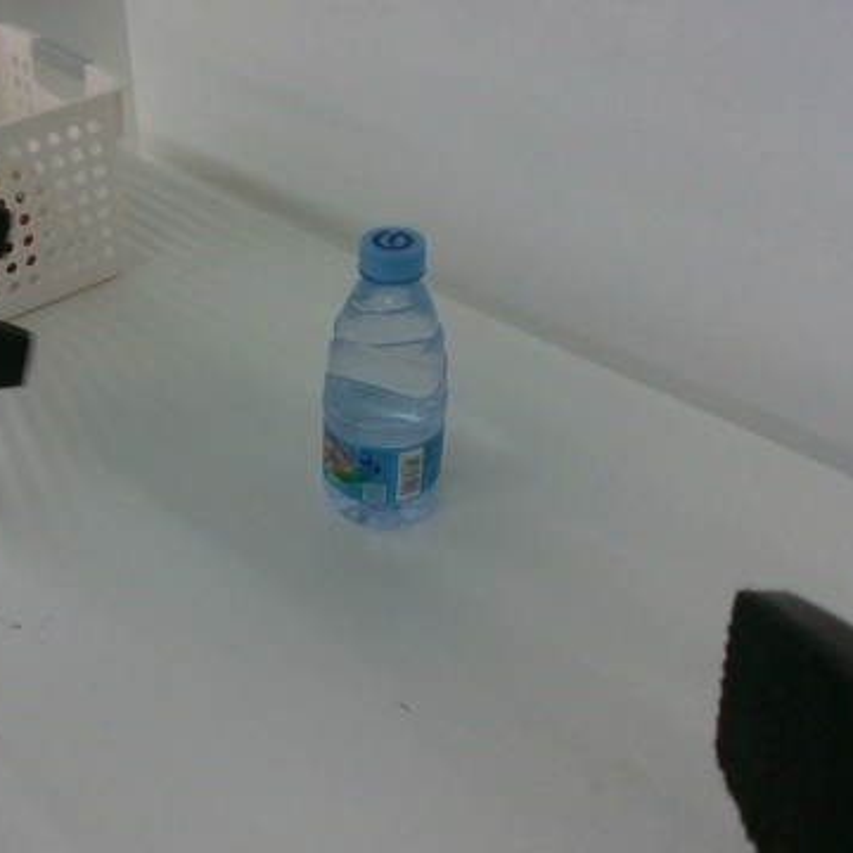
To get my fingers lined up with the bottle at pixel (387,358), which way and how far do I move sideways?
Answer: Something like 0.033 metres to the right.
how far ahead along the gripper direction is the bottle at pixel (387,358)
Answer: 0.399 metres from the fingertips.
